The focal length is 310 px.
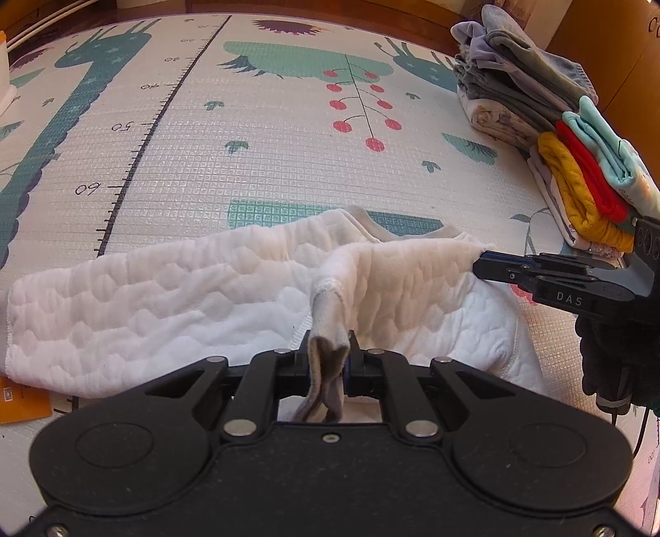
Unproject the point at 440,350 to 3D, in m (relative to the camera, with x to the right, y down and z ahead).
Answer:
(0.071, 0.055, 0.187)

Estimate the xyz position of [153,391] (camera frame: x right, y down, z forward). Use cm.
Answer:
(-5.0, 3.5, 7.0)

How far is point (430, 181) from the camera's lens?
0.33 m

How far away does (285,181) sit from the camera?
0.28 metres

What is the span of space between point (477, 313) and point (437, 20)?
4.837ft

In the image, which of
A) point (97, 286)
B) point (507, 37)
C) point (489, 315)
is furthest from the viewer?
point (507, 37)

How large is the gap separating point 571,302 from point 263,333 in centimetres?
21.4

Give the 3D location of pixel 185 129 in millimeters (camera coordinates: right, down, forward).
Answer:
(-162, -151, 288)

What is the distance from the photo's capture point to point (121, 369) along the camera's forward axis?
0.14 meters

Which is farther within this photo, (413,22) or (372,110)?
(413,22)

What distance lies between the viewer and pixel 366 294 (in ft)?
0.56

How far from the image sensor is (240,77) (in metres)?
0.36

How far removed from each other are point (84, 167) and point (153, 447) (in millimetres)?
325

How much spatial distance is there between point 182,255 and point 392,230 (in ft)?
0.59

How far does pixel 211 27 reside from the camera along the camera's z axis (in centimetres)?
46.7

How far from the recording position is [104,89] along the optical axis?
1.000 feet

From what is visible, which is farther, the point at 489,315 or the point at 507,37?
the point at 507,37

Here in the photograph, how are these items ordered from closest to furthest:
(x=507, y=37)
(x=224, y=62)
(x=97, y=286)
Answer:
1. (x=97, y=286)
2. (x=507, y=37)
3. (x=224, y=62)

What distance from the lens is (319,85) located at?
39.1 cm

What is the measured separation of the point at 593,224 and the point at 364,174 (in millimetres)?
322

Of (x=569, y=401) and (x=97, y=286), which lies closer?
(x=97, y=286)

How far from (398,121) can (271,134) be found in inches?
7.22

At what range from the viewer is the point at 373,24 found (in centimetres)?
69.5
